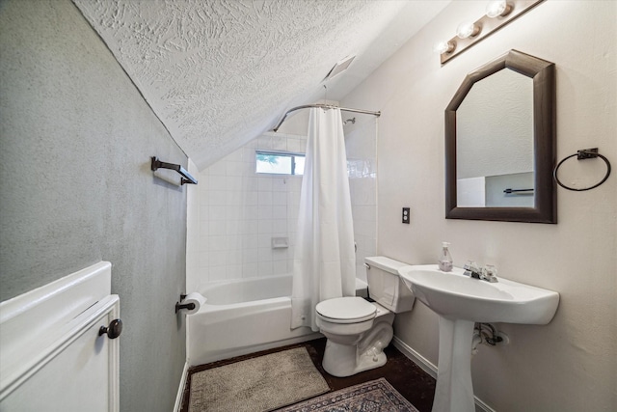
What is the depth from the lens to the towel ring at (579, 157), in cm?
90.5
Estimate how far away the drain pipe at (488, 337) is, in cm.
122.7
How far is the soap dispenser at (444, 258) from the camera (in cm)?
136.8
